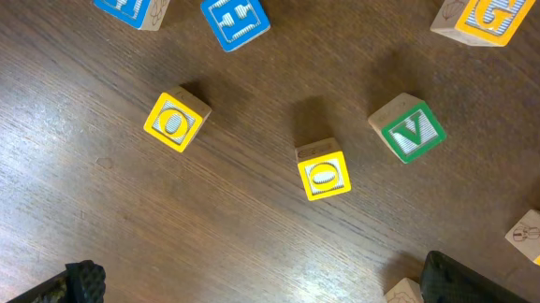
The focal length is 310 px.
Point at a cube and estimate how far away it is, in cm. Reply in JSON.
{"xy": [320, 155], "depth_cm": 20.1}
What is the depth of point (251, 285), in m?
0.286
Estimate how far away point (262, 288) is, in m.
0.286
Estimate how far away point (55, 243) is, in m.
0.285
